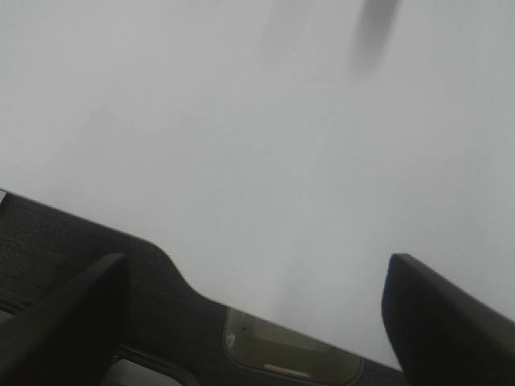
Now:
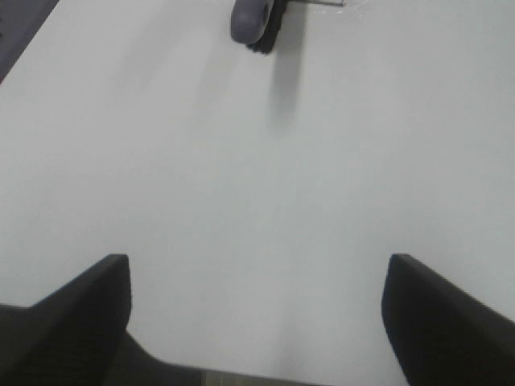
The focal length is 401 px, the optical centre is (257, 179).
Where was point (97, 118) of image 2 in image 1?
[164, 24]
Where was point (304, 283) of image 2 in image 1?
[358, 250]
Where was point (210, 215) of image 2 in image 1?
[269, 157]
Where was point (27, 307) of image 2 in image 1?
[74, 216]
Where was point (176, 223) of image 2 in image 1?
[232, 159]
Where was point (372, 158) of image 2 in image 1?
[466, 125]
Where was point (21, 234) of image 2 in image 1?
[74, 140]
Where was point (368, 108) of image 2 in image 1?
[474, 62]
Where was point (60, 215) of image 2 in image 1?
[115, 128]
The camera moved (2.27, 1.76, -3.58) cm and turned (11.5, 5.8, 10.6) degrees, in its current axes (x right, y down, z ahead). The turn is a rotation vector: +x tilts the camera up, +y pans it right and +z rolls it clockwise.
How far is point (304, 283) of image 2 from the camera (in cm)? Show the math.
Same point in image 1: (358, 250)
Lens distortion: small
Corrected for the turn = (358, 250) rotated by (-11.5, -5.8, -10.6) degrees = (339, 317)
Shift in x = 339 - 304 = 35 px
Pixels from centre = 339 - 257 = 82 px
Depth = (focal length * move right - pixels from centre * move ahead) / shift = (401 * 2.27 - 82 * (-3.58)) / 35 = (910.27 - (-293.56)) / 35 = 1203.83 / 35 = 34.4 cm
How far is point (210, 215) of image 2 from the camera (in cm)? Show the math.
Same point in image 1: (269, 157)
Lens distortion: small
Corrected for the turn = (269, 157) rotated by (-11.5, -5.8, -10.6) degrees = (232, 240)
Shift in y = 240 - 215 = 25 px
Pixels from centre = 240 - 179 = 61 px
Depth = (focal length * move down - pixels from centre * move ahead) / shift = (401 * 1.76 - 61 * (-3.58)) / 25 = (705.76 - (-218.38)) / 25 = 924.14 / 25 = 37.0 cm
